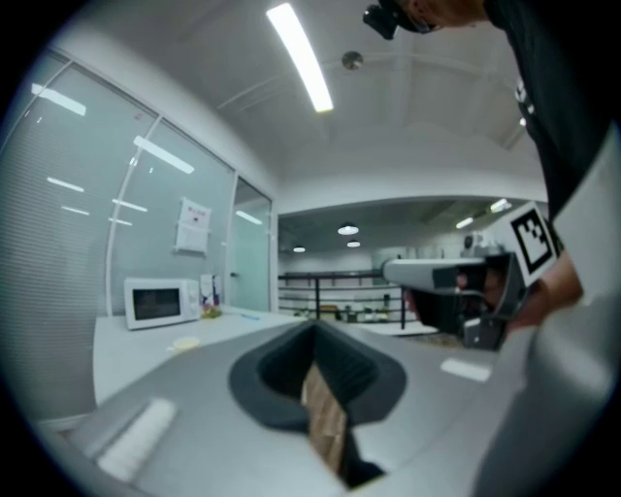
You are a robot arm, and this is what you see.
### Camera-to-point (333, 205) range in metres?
approximately 2.29 meters

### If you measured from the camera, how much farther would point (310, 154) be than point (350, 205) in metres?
approximately 0.36 meters

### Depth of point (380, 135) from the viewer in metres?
approximately 2.17 meters

